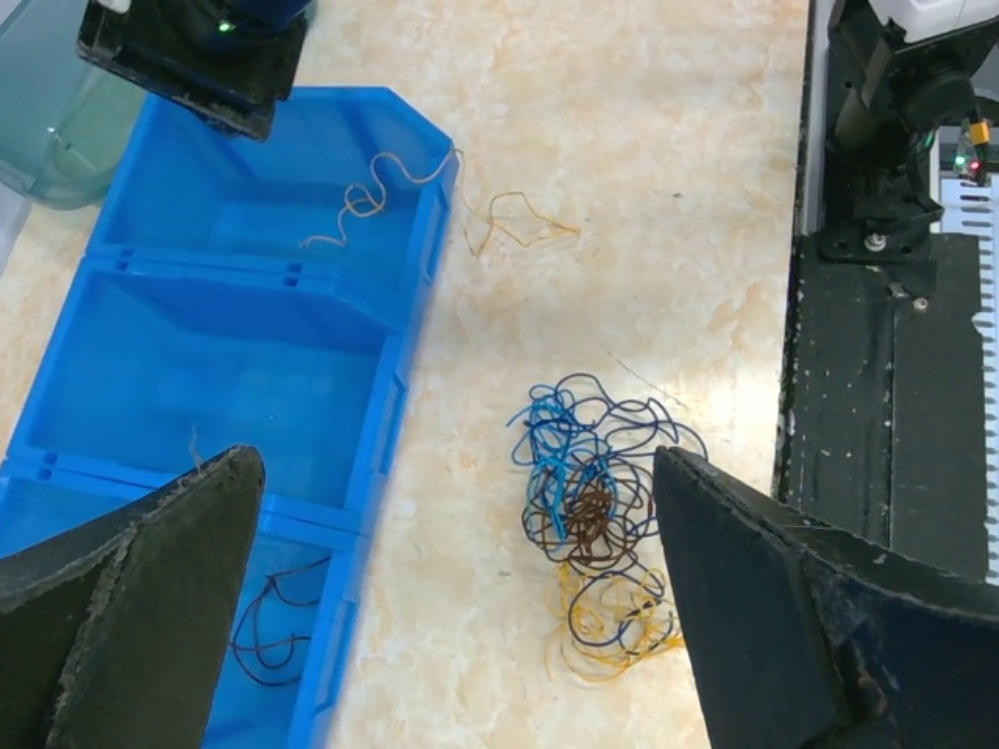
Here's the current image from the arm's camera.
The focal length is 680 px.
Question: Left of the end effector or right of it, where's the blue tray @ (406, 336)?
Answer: Left, judging by the image.

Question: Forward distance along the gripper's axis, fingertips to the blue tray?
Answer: Estimated 250 millimetres.

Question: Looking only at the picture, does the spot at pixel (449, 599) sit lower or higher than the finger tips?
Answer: In the picture, the spot at pixel (449, 599) appears lower than the finger tips.

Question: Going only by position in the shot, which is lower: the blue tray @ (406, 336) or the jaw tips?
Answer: In the shot, the jaw tips appear lower than the blue tray @ (406, 336).

